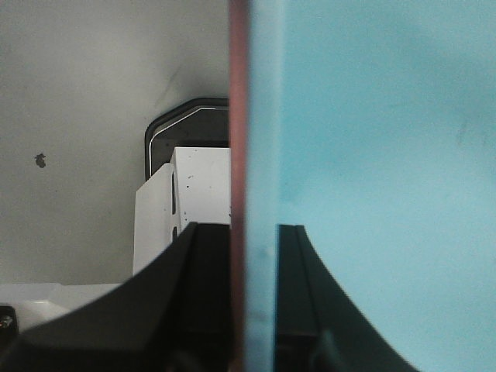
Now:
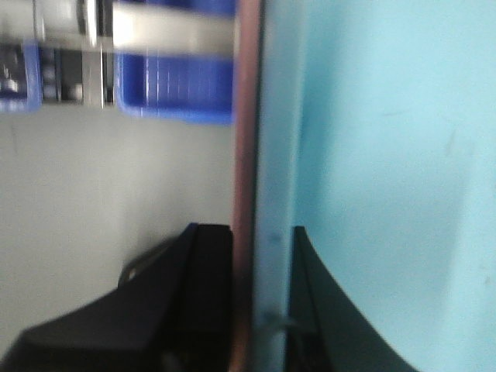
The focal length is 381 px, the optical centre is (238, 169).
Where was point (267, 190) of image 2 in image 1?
moved
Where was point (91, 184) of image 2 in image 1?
[88, 14]
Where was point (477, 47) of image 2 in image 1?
out of view
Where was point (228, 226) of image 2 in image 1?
on the gripper
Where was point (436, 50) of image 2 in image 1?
out of view
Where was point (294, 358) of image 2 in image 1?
on the gripper
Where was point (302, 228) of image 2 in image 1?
on the gripper
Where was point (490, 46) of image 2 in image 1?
out of view
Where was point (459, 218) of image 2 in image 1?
out of view
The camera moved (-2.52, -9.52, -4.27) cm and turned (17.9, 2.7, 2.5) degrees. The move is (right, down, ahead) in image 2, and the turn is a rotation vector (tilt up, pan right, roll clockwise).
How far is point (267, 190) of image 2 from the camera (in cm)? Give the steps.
Match in image 1: it moved, so can't triangulate
Depth ≈ 8.9 cm
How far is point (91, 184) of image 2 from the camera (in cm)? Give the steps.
Match in image 1: (88, 14)
Lens distortion: small
With the camera's turn undone = (88, 14) rotated by (-17.9, -2.7, -2.5) degrees = (74, 146)
Shift in y = 146 - 184 = -38 px
Pixels from centre = 146 - 169 = -23 px
Depth = (focal length · move down - pixels from centre · move ahead) / shift = (381 · (-9.52) - (-23) · (-4.27)) / (-38) = (-3627.12 - 98.21) / (-38) = -3725.33 / (-38) = 98.0 cm
